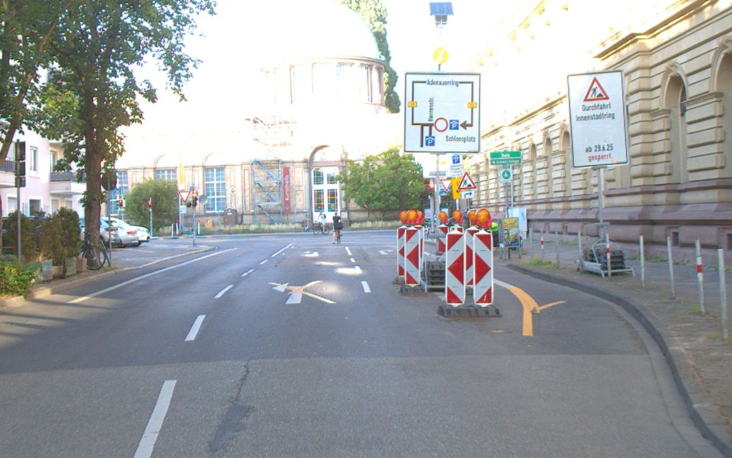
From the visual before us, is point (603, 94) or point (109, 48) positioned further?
point (109, 48)

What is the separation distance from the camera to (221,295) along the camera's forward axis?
17389mm

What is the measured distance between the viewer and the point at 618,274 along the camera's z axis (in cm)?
1938

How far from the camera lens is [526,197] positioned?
44.5 meters

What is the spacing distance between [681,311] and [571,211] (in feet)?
76.3

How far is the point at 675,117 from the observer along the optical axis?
2321 cm

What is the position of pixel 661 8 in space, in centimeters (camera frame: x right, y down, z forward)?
(762, -542, 2364)

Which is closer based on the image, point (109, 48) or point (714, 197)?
point (714, 197)

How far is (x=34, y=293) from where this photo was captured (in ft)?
65.1

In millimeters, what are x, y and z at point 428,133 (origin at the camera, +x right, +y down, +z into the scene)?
(1285, -1871, 18655)

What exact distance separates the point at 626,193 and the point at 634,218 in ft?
3.98

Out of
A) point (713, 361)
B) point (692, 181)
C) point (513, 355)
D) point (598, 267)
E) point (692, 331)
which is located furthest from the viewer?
point (692, 181)

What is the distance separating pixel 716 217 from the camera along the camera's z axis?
65.2ft

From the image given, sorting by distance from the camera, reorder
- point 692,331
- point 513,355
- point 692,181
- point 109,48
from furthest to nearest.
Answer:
1. point 109,48
2. point 692,181
3. point 692,331
4. point 513,355

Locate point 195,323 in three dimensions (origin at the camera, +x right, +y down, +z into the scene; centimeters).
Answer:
(-249, 131, 1309)

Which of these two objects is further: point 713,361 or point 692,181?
point 692,181

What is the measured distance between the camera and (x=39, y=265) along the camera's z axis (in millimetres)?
21928

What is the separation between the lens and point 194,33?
3097 centimetres

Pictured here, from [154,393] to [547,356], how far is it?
418 cm

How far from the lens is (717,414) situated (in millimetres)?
6779

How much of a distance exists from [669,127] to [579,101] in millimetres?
4259

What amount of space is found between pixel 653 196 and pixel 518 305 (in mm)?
10569

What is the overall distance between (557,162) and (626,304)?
77.3 ft
